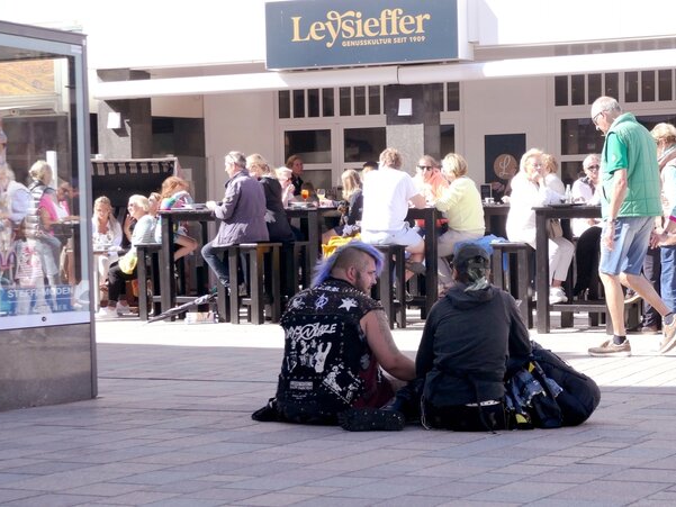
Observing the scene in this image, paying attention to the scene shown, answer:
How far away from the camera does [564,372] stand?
7.38 m

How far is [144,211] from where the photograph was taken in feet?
52.9

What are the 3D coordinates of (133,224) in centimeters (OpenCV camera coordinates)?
(-240, -34, 1725)

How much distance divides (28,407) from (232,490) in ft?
10.7

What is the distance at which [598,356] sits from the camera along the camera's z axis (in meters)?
10.6

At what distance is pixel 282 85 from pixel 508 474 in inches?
587

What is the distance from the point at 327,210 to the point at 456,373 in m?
8.58

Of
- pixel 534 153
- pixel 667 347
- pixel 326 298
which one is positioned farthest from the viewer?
pixel 534 153

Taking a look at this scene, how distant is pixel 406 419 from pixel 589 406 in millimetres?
948

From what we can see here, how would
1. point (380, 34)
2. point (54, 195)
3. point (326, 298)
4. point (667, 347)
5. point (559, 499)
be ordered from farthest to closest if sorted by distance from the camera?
1. point (380, 34)
2. point (667, 347)
3. point (54, 195)
4. point (326, 298)
5. point (559, 499)

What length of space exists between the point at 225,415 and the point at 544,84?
16046 millimetres

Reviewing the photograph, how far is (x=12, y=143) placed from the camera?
862 centimetres

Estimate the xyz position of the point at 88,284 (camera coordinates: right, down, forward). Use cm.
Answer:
(-154, 19, 911)

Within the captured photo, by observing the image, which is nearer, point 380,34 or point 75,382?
point 75,382

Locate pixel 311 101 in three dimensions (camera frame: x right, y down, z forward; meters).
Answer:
(-0.46, -2.59, 25.13)

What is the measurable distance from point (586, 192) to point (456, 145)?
9917 mm

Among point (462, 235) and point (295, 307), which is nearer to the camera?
point (295, 307)

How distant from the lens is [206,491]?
578cm

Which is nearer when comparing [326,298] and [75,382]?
[326,298]

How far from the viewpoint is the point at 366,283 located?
7594 millimetres

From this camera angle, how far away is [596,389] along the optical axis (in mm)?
7453

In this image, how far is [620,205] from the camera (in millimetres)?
10414

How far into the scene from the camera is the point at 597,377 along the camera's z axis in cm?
948
